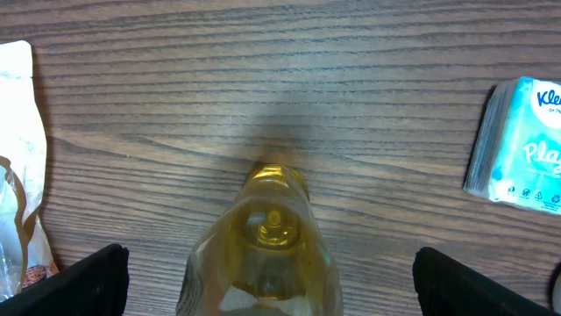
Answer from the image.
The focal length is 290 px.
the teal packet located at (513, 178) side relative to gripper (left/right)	right
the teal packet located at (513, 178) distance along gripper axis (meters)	0.074
